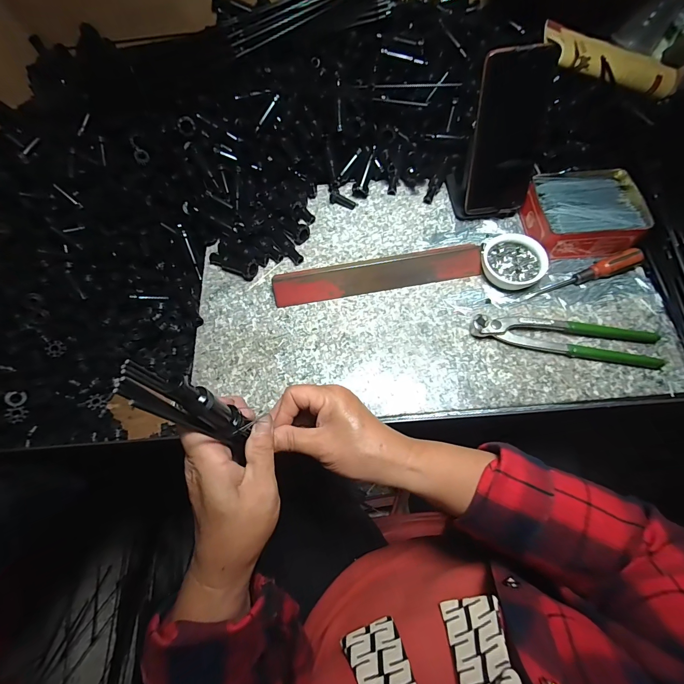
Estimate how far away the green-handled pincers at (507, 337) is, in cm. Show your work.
Edge pixels: (470, 333), (664, 360)
Physical span across the view ≈ 22.0 cm
Span in the image = √((664 - 470)² + (360 - 333)²) = 196 px
Focal length ≈ 350 px
Distance = focal length · physical span / span in the image = 350 · 22.0 / 196 = 39.3 cm
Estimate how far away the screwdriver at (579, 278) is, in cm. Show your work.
Edge pixels: (523, 299), (643, 254)
Physical span across the view ≈ 15.4 cm
Span in the image = √((643 - 523)² + (299 - 254)²) = 128 px
Distance = focal length · physical span / span in the image = 350 · 15.4 / 128 = 42.1 cm
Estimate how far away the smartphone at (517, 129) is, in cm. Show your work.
Edge pixels: (524, 45), (487, 215)
Physical span across the view ≈ 20.3 cm
Span in the image = √((524 - 487)² + (215 - 45)²) = 174 px
Distance = focal length · physical span / span in the image = 350 · 20.3 / 174 = 40.8 cm
